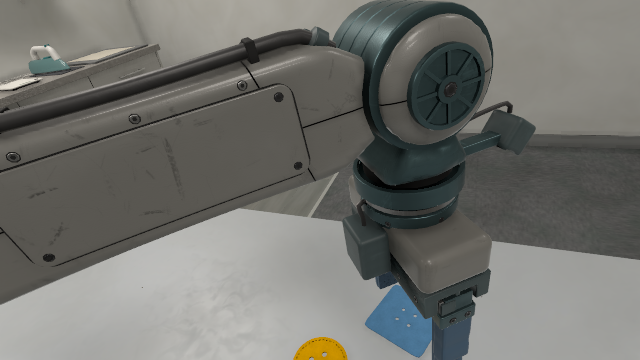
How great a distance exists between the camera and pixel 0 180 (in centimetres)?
12.6

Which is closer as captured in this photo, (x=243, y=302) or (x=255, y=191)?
(x=255, y=191)

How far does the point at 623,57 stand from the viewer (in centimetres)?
179.9

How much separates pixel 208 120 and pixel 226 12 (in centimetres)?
271.1

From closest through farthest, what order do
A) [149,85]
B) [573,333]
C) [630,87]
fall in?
[149,85] < [573,333] < [630,87]

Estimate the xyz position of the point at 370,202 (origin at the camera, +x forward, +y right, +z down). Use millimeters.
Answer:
(211, 31, 14)

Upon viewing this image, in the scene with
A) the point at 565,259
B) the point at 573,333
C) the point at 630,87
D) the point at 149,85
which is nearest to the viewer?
the point at 149,85

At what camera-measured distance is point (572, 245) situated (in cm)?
149.4

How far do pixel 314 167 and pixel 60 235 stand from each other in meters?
0.111

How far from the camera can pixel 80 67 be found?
199.8cm

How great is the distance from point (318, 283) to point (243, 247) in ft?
0.619

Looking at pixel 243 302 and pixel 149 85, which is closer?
pixel 149 85

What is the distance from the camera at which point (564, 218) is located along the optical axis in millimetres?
1634

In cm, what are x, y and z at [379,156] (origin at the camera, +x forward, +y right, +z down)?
(20.3, 3.5, -1.4)

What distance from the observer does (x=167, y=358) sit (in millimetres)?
508

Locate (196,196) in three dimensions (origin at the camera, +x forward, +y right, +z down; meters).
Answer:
(0.155, -0.055, 0.007)

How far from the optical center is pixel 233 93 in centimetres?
14.1

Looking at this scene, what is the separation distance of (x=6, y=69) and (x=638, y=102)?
11.857ft

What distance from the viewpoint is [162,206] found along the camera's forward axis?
0.152m

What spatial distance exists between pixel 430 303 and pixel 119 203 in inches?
6.80

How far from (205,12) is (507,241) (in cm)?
247.9

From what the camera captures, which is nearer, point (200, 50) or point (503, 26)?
point (503, 26)

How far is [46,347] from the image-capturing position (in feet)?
1.842
